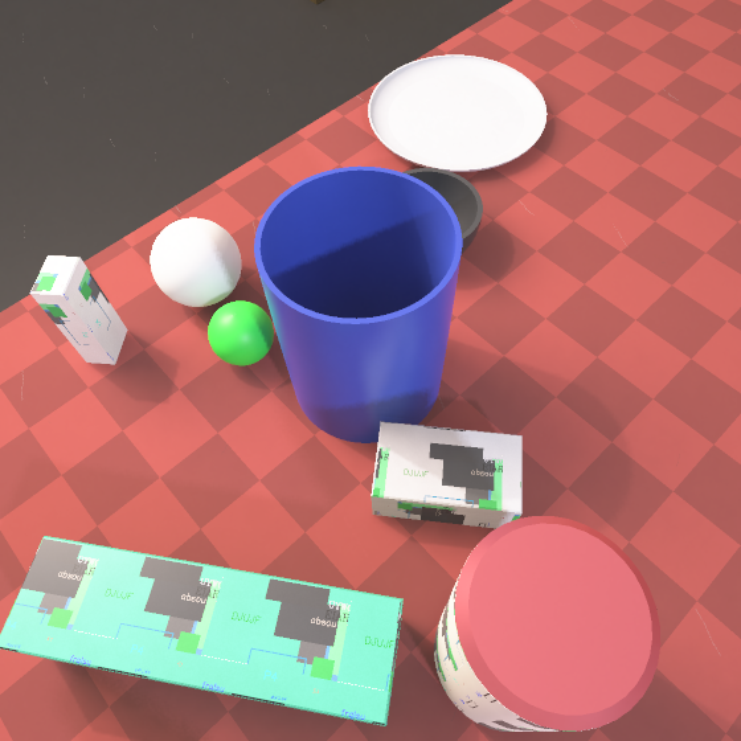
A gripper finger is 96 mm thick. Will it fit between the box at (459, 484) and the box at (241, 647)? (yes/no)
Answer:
no
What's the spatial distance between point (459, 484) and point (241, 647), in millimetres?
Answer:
~128 mm
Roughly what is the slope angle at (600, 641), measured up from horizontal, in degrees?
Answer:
~0°
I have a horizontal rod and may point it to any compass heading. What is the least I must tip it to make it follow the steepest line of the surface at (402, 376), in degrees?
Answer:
~90°
